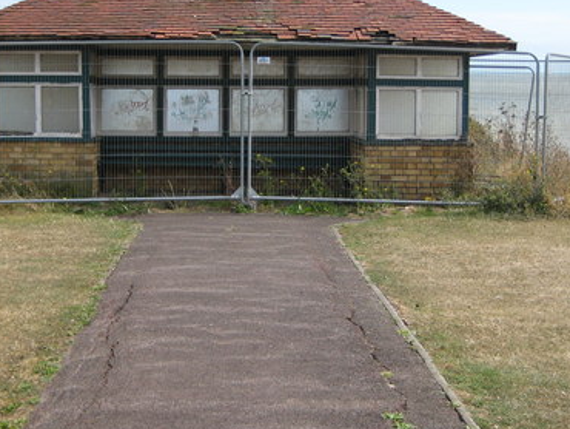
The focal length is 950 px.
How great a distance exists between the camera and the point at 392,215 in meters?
14.3

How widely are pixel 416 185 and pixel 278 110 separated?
265 centimetres

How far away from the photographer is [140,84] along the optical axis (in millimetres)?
15705

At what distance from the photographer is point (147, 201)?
14.4 m

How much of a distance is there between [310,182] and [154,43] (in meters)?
3.45

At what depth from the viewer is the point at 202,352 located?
6792 mm

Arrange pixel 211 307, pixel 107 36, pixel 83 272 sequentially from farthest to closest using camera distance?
pixel 107 36 > pixel 83 272 > pixel 211 307

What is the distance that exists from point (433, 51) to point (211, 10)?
382 cm

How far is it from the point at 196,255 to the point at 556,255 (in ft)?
13.5

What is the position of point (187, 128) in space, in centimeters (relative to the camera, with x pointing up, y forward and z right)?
(144, 1588, -164)

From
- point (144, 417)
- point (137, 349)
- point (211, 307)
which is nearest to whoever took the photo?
point (144, 417)

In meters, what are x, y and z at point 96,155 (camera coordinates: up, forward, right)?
(0.94, 14.98, -3.00)

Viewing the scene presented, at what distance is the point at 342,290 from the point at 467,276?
5.17 ft

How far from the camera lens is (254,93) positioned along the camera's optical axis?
15.8 m

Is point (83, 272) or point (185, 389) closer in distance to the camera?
point (185, 389)

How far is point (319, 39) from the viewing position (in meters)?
14.9

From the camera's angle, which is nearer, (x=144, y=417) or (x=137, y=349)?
(x=144, y=417)

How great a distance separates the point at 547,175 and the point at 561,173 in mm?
353

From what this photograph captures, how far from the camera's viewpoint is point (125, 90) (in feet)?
51.5

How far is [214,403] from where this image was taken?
18.8 feet

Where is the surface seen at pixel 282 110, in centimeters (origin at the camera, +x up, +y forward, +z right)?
(175, 1601, -4)

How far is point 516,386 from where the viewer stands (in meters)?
6.26

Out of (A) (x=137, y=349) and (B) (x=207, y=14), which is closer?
(A) (x=137, y=349)
